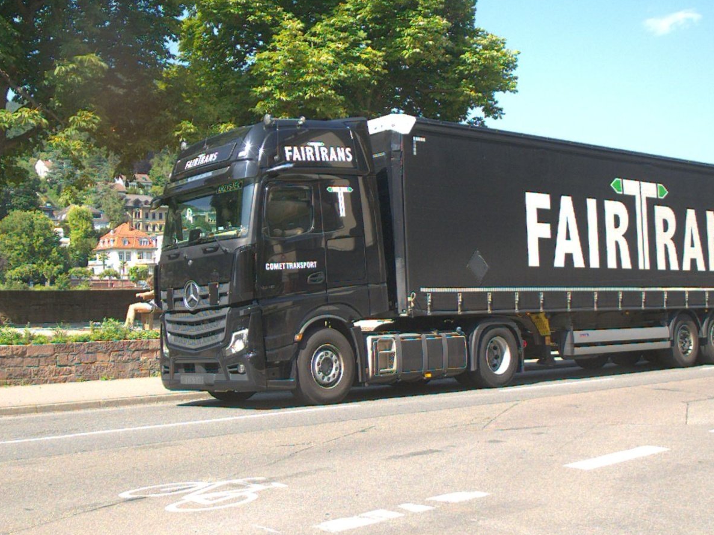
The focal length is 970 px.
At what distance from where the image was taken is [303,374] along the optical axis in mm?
13216

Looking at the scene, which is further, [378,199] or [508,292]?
[508,292]

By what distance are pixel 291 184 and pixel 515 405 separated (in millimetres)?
4111

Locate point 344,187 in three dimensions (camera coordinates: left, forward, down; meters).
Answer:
(0.19, 13.82, -1.08)

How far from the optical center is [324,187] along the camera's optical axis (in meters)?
13.7

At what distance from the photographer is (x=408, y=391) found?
50.2 ft

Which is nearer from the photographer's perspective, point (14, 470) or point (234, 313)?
point (14, 470)

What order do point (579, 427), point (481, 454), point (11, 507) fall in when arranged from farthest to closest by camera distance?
point (579, 427) > point (481, 454) > point (11, 507)

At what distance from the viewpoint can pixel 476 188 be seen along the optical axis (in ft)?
51.9

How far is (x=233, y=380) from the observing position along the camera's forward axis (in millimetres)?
13265

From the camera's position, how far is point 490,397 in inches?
540

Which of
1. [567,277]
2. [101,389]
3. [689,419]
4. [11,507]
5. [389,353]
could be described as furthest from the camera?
[567,277]

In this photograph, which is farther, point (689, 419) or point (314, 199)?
point (314, 199)

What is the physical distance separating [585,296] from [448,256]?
350cm

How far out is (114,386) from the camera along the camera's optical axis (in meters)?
16.3

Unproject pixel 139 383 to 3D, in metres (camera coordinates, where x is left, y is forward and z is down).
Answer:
(3.85, 16.92, 1.95)

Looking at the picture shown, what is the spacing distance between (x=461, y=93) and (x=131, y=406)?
17328 mm

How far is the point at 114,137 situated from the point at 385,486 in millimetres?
16284

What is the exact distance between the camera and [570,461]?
8766 millimetres

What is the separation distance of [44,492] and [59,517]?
1091 mm

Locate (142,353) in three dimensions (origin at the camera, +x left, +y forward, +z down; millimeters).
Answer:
(4073, 18129, 1555)

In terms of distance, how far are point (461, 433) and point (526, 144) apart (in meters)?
7.47

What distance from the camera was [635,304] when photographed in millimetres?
18603
